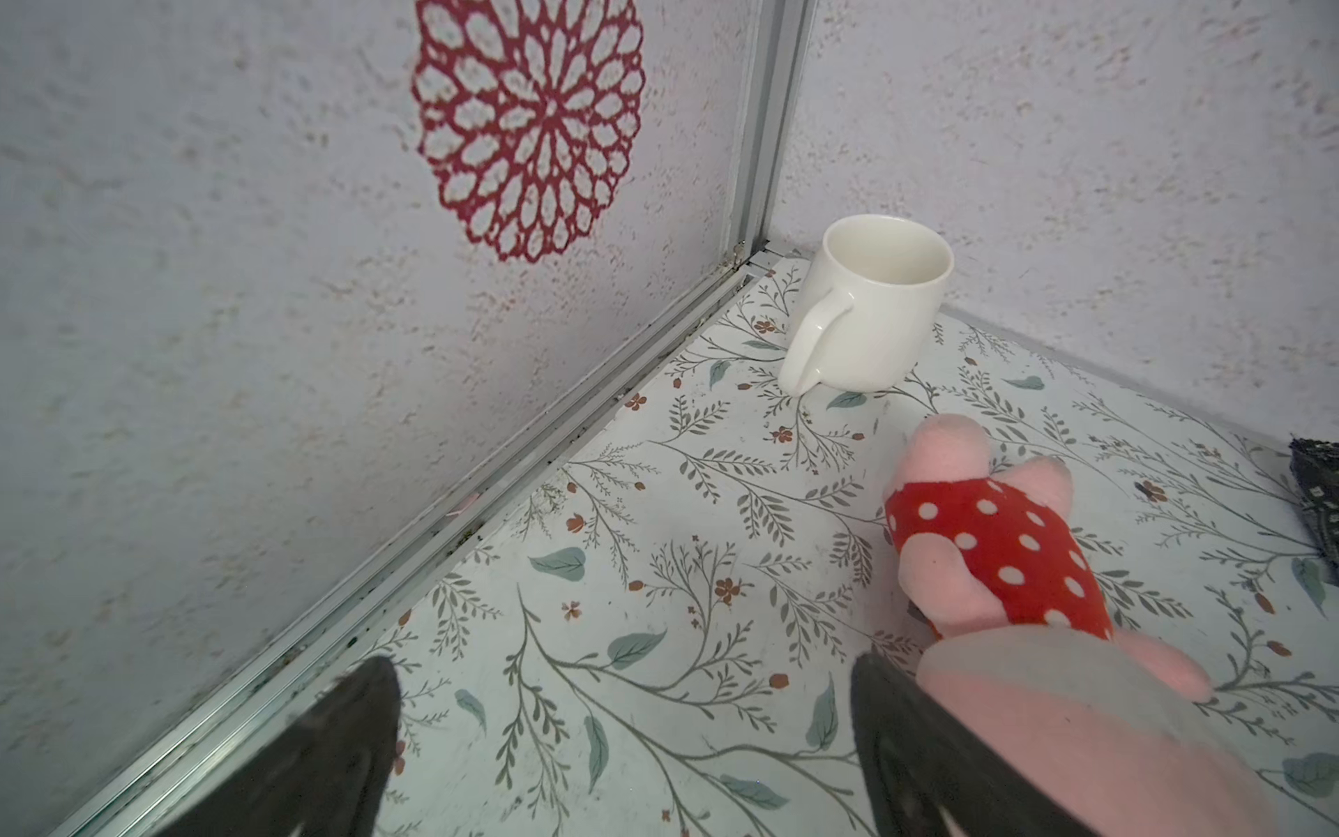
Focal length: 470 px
The distance from the camera to the pink plush toy @ (1076, 695) comes out to 5.9 inches.
A grasp on the white mug @ (872, 294) requires a jaw opening of about 3.4 inches.
The actual distance between the pink plush toy @ (1076, 695) and the white mug @ (872, 294) is close to 7.9 inches.
